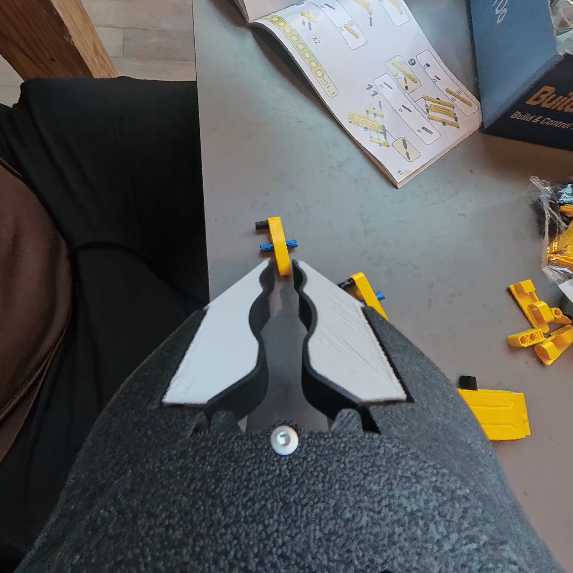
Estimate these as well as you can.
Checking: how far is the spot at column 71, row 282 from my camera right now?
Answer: 22.5 centimeters
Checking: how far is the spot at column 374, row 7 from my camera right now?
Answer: 20.4 centimeters
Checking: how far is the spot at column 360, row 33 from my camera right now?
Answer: 19.9 centimeters
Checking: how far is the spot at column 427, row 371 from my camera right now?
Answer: 7.2 centimeters
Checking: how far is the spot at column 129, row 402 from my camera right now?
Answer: 6.2 centimeters
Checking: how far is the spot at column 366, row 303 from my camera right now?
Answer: 15.0 centimeters
